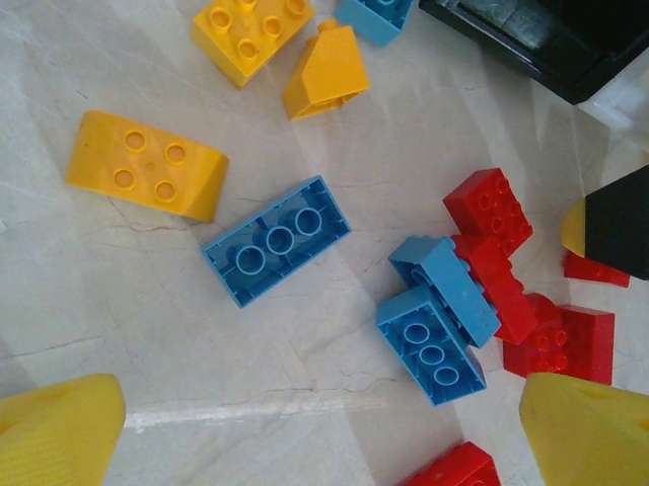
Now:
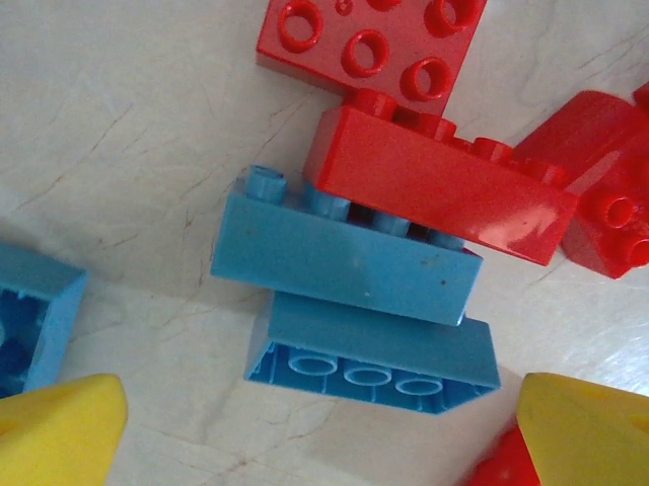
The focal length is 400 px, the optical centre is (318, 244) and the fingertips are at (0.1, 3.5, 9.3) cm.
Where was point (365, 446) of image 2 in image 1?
[374, 419]
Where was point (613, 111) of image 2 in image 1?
[546, 305]
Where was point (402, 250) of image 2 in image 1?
[480, 300]
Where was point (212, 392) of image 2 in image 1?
[329, 332]
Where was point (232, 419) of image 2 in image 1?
[326, 356]
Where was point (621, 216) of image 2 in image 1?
[543, 345]
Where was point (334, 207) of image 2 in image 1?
[467, 267]
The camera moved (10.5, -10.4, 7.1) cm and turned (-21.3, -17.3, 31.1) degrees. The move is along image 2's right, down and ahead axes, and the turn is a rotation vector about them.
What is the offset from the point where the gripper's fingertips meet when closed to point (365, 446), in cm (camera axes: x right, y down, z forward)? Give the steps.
Match in image 1: (374, 419)
Lens distortion: small
With the camera's turn undone = (374, 419) rotated by (21.3, 17.3, -31.1) degrees = (543, 188)
Shift in y = 188 - 446 = -258 px
Pixels from centre = 188 - 244 = -56 px
Depth = (focal length × move down - pixels from centre × move ahead) / shift = (400 × (-10.4) - (-56) × 7.1) / (-258) = (-4160 - (-397.6)) / (-258) = -3762.4 / (-258) = 14.6 cm
Right of the camera = (x - centre x) × depth / focal length = (365 - 318) × 14.6 / 400 = 1.7 cm
Down from the camera = (y - centre y) × depth / focal length = (446 - 244) × 14.6 / 400 = 7.4 cm
Offset = (right, down, depth) - fingertips = (1.7, 7.4, 14.6) - (0.1, 3.5, 9.3) = (1.6, 3.9, 5.3) cm
Between the fingers? no
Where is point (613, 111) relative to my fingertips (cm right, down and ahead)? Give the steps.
Match in image 1: (546, 305)
Lens distortion: small
With the camera's turn undone = (546, 305) rotated by (21.3, 17.3, -31.1) degrees = (724, -63)
Shift in y = -63 - 111 = -174 px
Pixels from centre = -63 - 244 = -307 px
Depth = (focal length × move down - pixels from centre × move ahead) / shift = (400 × (-10.4) - (-307) × 7.1) / (-174) = (-4160 - (-2179.7)) / (-174) = -1980.3 / (-174) = 11.4 cm
Right of the camera = (x - centre x) × depth / focal length = (613 - 318) × 11.4 / 400 = 8.4 cm
Down from the camera = (y - centre y) × depth / focal length = (111 - 244) × 11.4 / 400 = -3.8 cm
Offset = (right, down, depth) - fingertips = (8.4, -3.8, 11.4) - (0.1, 3.5, 9.3) = (8.3, -7.3, 2.1) cm
Between the fingers? no
